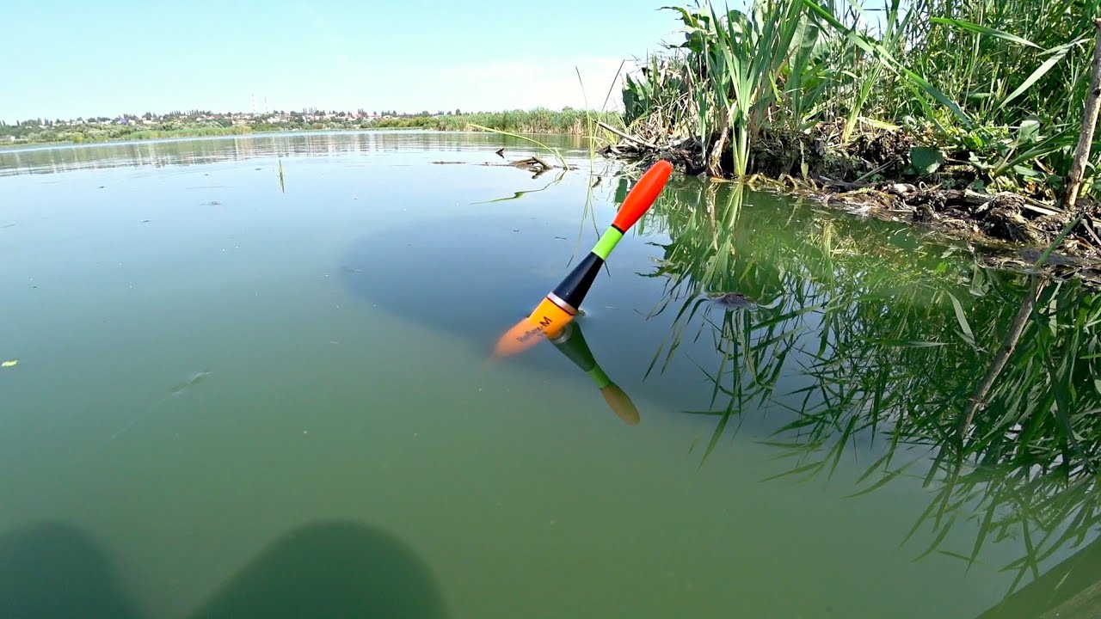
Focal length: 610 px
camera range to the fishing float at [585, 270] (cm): 39
